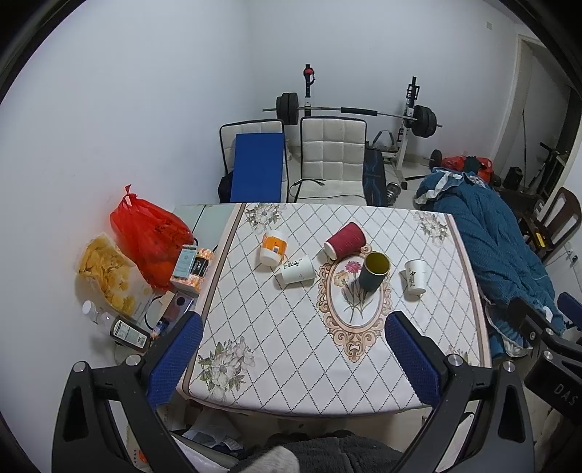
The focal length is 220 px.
Q: camera to pixel column 246, row 57 distance pls
(Unit: centimetres)
A: About 135 centimeters.
Q: Which one is closer to the lens, pixel column 462, row 193 or pixel column 222, row 269, in this image?
A: Pixel column 222, row 269.
Q: depth check: pixel column 288, row 193 vs pixel column 415, row 187, which is farther
A: Pixel column 415, row 187.
Q: Guess how far pixel column 107, row 221 is from the lens. (Unit: centimetres)
A: About 52 centimeters.
Q: Could you work out the distance between pixel column 415, row 187 and pixel column 246, row 57? (Unit: centimetres)
A: About 207 centimeters.
Q: I'd like the distance from the camera to pixel column 119, row 161. (Unit: centimetres)
A: About 53 centimeters.
Q: what's the real distance pixel column 107, row 221 to pixel column 222, row 269
(Unit: centimetres)
A: About 43 centimeters.
Q: Tell me the distance between pixel column 119, row 161 and pixel column 288, row 193. (Unit: centimetres)
A: About 105 centimeters.
